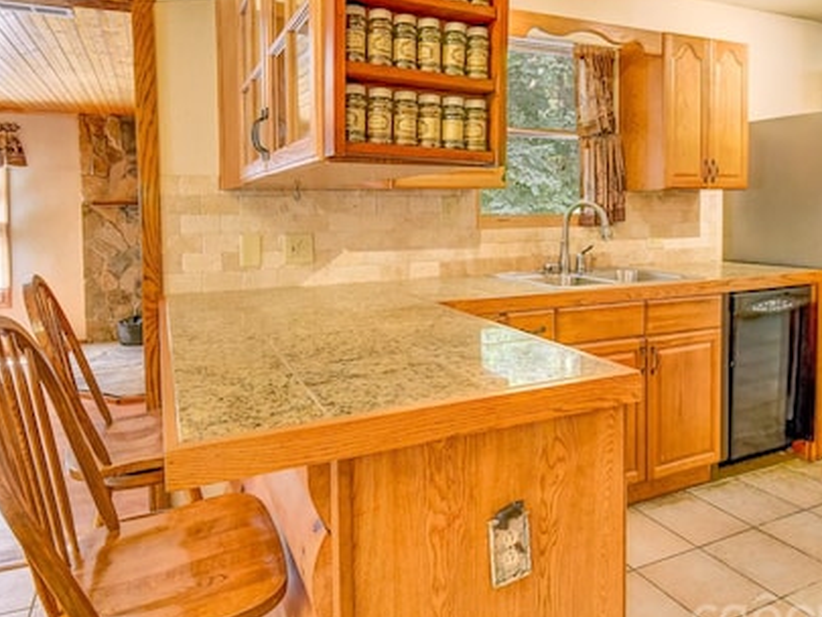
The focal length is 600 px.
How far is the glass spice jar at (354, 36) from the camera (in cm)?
114.6
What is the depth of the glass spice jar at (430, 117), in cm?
123.8
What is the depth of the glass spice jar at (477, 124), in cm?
127.6
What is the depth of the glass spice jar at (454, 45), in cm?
123.6
